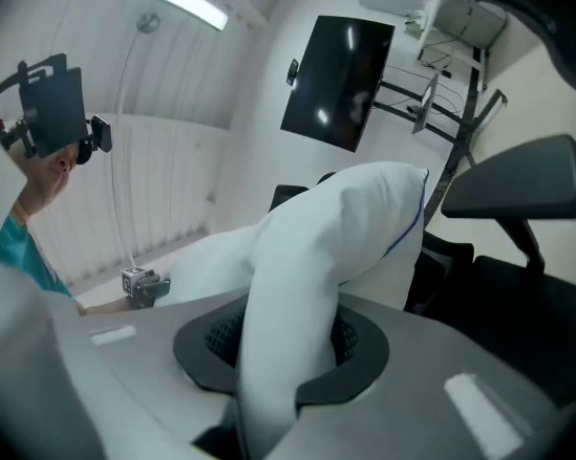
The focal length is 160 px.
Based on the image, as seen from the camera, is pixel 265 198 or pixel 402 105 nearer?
pixel 402 105

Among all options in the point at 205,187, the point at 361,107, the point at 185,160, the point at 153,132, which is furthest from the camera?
the point at 205,187

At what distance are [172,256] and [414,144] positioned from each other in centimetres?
345.3

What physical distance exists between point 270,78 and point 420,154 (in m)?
1.927

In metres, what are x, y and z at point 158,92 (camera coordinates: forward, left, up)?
(0.992, 1.351, 1.388)

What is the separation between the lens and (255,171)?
1.994 m

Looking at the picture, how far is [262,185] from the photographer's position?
79.44 inches

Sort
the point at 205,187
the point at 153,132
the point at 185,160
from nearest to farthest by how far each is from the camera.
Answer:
the point at 153,132
the point at 185,160
the point at 205,187

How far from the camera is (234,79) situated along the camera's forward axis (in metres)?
1.588

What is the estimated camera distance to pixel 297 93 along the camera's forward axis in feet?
3.560

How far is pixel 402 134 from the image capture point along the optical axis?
1.152 m

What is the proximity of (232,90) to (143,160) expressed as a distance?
1547 mm

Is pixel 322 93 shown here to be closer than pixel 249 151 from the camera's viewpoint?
Yes

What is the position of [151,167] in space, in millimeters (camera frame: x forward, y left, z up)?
(1419, 1608, 703)

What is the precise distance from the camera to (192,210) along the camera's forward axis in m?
2.353

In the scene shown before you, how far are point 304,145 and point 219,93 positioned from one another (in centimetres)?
142.4

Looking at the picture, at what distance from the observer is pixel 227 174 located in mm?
2228

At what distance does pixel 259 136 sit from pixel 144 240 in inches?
84.57

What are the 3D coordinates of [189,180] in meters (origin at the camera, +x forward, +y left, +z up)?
(2.016, 1.444, 0.697)

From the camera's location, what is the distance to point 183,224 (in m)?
2.313

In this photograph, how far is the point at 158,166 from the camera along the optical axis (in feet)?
4.913

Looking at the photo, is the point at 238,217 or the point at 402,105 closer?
the point at 402,105

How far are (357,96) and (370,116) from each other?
401 mm
